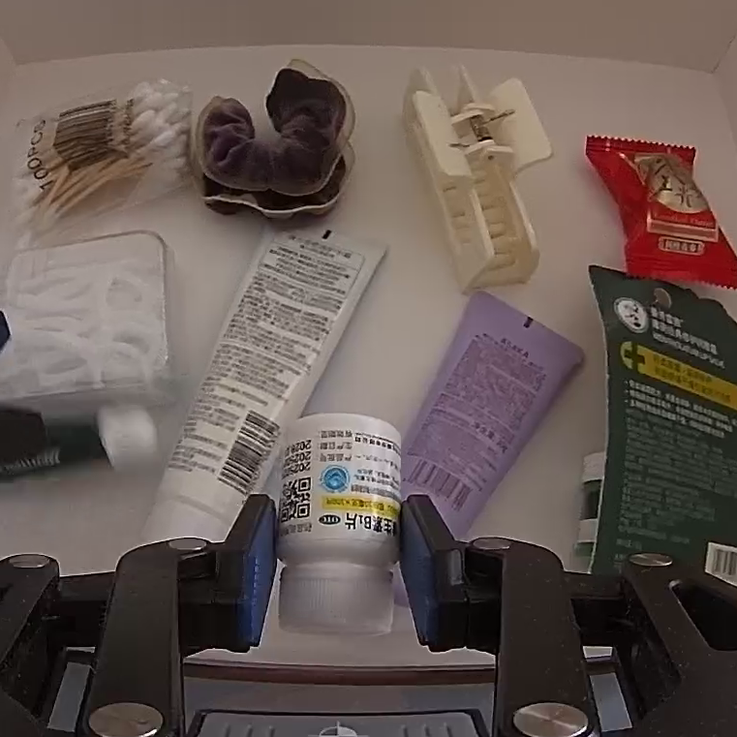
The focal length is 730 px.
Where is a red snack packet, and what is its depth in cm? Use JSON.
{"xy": [675, 239], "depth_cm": 24.2}
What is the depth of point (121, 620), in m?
0.08
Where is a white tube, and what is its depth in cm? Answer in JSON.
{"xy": [298, 295], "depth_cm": 25.6}
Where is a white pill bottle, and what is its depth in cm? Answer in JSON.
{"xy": [341, 457], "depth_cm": 13.8}
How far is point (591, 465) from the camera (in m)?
0.22
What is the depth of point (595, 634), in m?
0.09
